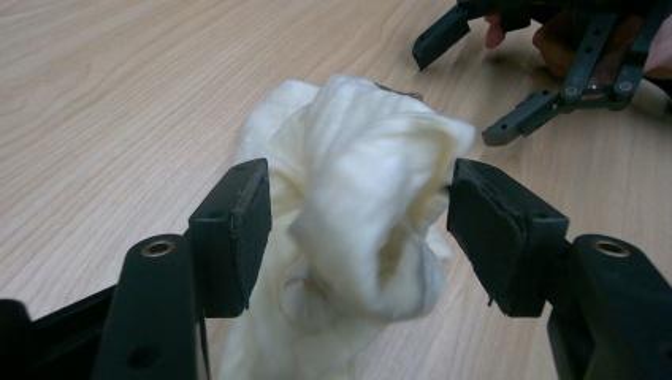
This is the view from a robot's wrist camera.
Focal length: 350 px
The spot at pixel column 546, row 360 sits 16 cm from the camera.
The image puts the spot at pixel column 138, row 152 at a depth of 17 cm.
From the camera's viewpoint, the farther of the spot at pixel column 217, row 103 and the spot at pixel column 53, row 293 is the spot at pixel column 217, row 103.
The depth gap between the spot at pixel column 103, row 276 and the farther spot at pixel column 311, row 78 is 8 cm.
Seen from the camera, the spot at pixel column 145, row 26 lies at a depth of 21 cm.
